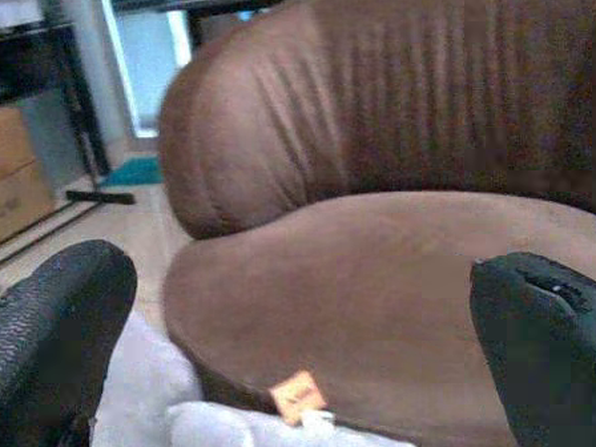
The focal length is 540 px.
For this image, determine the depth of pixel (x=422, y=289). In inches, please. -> 25.2 inches
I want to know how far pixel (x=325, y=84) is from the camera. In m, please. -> 0.951 metres
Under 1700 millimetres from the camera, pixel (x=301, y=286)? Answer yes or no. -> yes
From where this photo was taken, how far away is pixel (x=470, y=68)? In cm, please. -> 90.6 centimetres
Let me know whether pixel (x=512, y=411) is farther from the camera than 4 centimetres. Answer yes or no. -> yes
